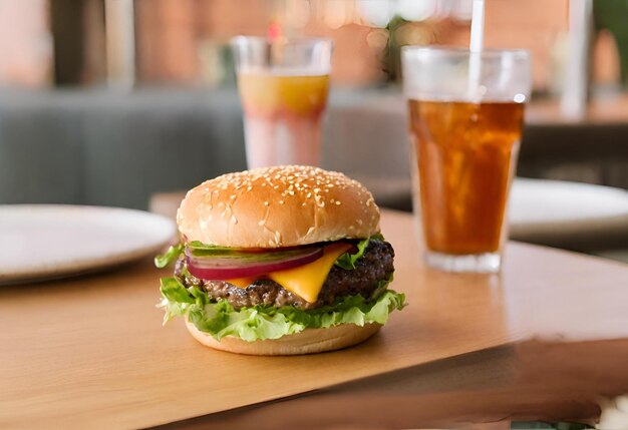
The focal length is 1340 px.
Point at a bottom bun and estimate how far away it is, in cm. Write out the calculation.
Position in the image: (292, 342)
Endpoints: (198, 340), (378, 330)
Size in pixels = sqrt((378 - 198)**2 + (340 - 330)**2) = 180 px
Physical size ~ 9.3 cm
Distance = focal length * physical size / size in pixels = 1340 * 9.3 / 180 = 69.2 cm
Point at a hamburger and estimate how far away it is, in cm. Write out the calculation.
Position in the image: (280, 264)
Endpoints: (155, 262), (392, 264)
Size in pixels = sqrt((392 - 155)**2 + (264 - 262)**2) = 237 px
Physical size ~ 12.4 cm
Distance = focal length * physical size / size in pixels = 1340 * 12.4 / 237 = 70.1 cm
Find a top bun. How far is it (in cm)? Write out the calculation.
Position in the image: (277, 207)
Endpoints: (177, 213), (375, 205)
Size in pixels = sqrt((375 - 177)**2 + (213 - 205)**2) = 198 px
Physical size ~ 10.6 cm
Distance = focal length * physical size / size in pixels = 1340 * 10.6 / 198 = 71.7 cm
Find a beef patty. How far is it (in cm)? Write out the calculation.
Position in the image: (281, 296)
Endpoints: (179, 280), (393, 270)
Size in pixels = sqrt((393 - 179)**2 + (280 - 270)**2) = 214 px
Physical size ~ 11.2 cm
Distance = focal length * physical size / size in pixels = 1340 * 11.2 / 214 = 70.1 cm
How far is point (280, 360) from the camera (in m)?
0.682
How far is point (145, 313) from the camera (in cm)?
77.2
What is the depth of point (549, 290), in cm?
82.7
